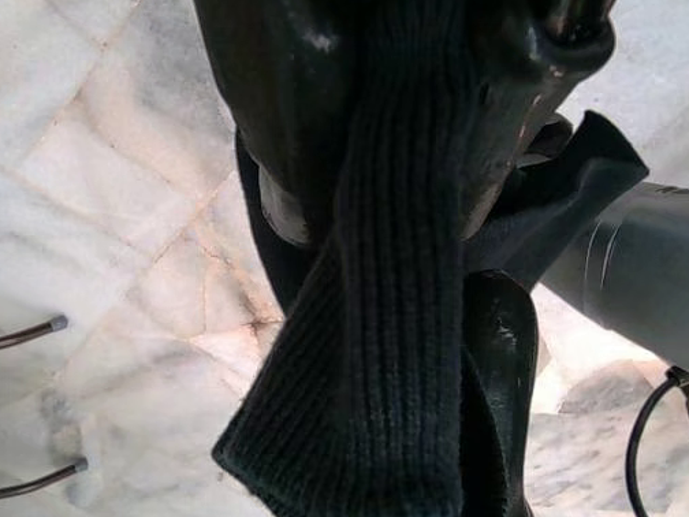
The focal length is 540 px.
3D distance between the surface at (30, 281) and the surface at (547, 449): 40 in
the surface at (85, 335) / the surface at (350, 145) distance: 42 in
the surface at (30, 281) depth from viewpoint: 37 in
